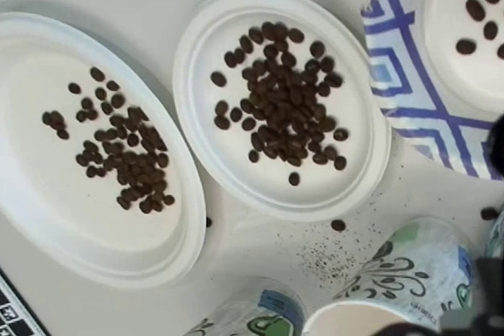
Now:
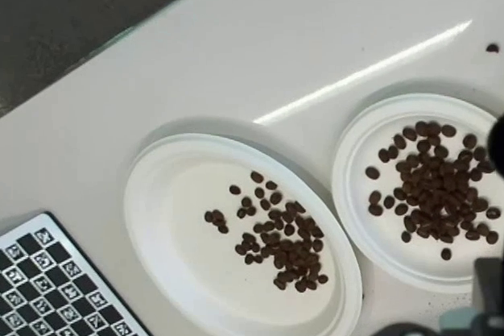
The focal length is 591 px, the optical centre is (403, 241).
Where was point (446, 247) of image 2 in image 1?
[294, 171]
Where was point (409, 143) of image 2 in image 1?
[256, 46]
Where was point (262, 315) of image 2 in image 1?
[105, 237]
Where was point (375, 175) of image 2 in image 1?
[221, 82]
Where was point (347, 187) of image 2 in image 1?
[189, 92]
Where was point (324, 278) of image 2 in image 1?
[170, 199]
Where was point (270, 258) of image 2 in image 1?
[113, 172]
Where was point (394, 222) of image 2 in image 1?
[241, 139]
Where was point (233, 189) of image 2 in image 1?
[73, 88]
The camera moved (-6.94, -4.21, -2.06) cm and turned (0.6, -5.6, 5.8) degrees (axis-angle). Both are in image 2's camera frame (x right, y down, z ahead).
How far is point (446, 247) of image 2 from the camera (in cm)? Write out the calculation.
In image 1: (294, 171)
Lens distortion: small
With the camera's turn undone = (294, 171) rotated by (-0.6, 5.6, -5.8) degrees = (347, 186)
Shift in x = 347 − 446 = -99 px
Pixels from centre = 347 − 403 = -56 px
Depth = (focal length × move right − pixels from centre × move ahead) / shift = (591 × (-6.94) − (-56) × (-2.06)) / (-99) = (-4101.54 − 115.36) / (-99) = -4216.9 / (-99) = 42.6 cm
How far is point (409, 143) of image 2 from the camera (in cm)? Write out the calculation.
In image 1: (256, 46)
Lens distortion: small
With the camera's turn undone = (256, 46) rotated by (-0.6, 5.6, -5.8) degrees = (298, 69)
Shift in x = 298 − 409 = -111 px
Pixels from centre = 298 − 403 = -105 px
Depth = (focal length × move right − pixels from centre × move ahead) / shift = (591 × (-6.94) − (-105) × (-2.06)) / (-111) = (-4101.54 − 216.3) / (-111) = -4317.84 / (-111) = 38.9 cm
